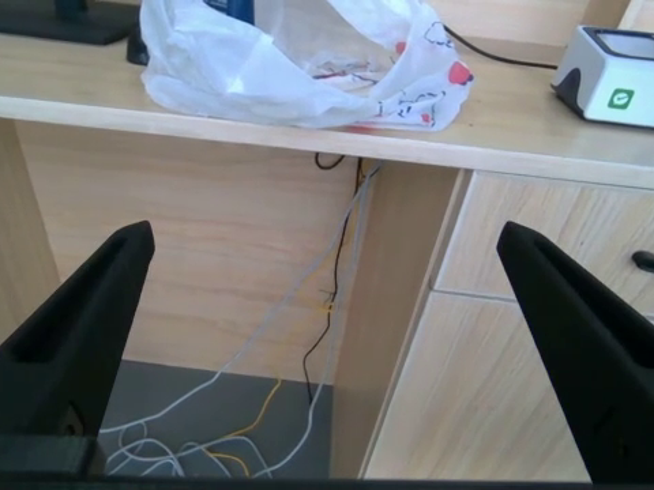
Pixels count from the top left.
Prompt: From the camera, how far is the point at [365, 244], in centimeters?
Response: 89.3 centimeters or so.

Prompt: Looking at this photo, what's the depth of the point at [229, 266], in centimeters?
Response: The camera is 104.0 centimeters from the point at [229, 266].

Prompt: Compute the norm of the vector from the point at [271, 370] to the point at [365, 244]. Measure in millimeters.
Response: ~555 millimeters

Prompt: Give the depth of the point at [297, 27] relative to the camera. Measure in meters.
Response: Close to 0.518 meters.

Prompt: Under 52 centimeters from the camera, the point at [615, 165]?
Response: Yes.

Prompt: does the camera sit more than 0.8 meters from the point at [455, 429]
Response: No.

